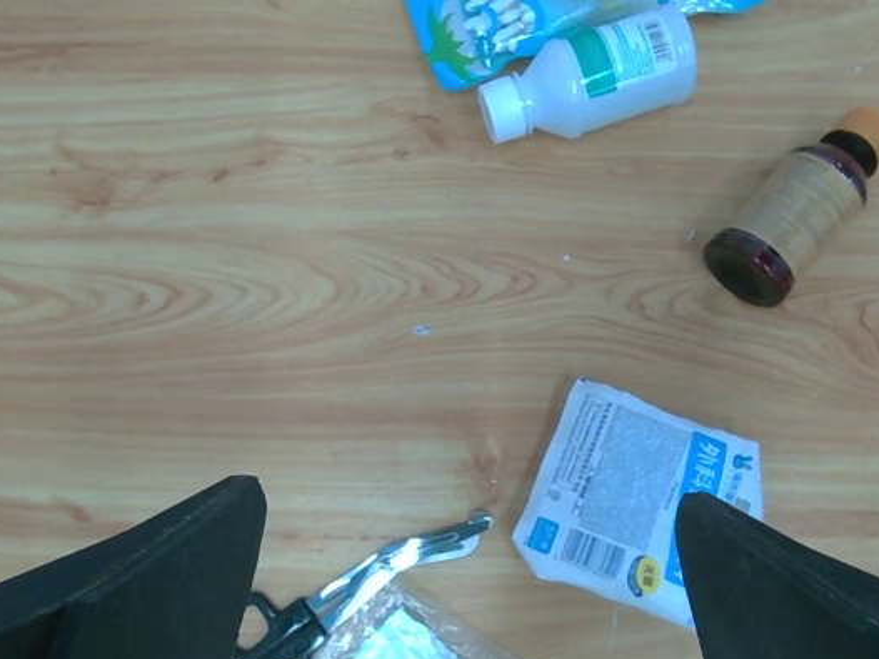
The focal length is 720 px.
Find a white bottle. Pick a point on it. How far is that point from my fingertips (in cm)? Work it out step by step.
Where the fingertips would meet: at (466, 497), depth ≈ 14.9 cm
White bottle: at (611, 74), depth ≈ 33.2 cm
Ahead = object depth − fingertip depth = 33.2 − 14.9 = 18.3 cm
Right of the fingertips ≈ 6.6 cm
Down from the fingertips ≈ -17.3 cm
Straight-line distance = √(ahead² + right² + down²) = √(18.3² + 6.6² + (-17.3)²) = 26.0 cm
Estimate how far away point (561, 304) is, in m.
0.367
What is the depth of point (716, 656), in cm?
12.2
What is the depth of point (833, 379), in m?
0.359
